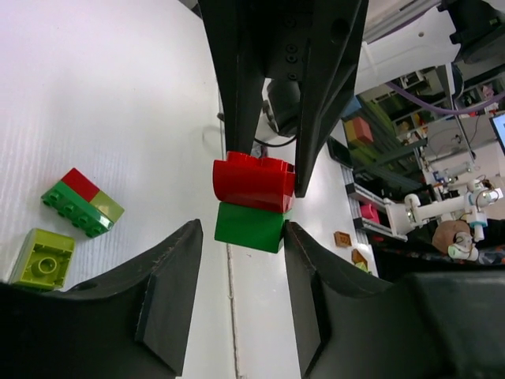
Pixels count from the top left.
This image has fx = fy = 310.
How long is a straight line from the fingertips to the lime brick seen at (43, 262)?
(A) 19.9 cm
(B) 5.8 cm
(C) 36.8 cm
(D) 10.8 cm
=> (A) 19.9 cm
Quick check: fingertips to the red lego seen at (246, 181), along the approach axis, how far?
=> 0.6 cm
